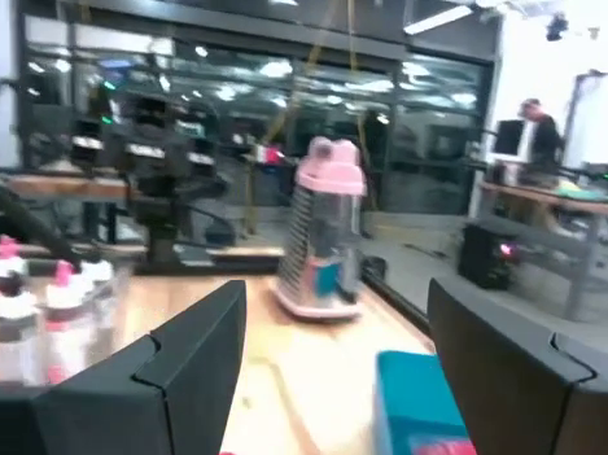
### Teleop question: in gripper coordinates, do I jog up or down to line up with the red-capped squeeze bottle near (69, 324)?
down

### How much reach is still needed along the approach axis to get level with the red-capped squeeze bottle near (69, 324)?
9.5 inches

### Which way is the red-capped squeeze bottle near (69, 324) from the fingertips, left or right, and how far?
left by 9.3 inches

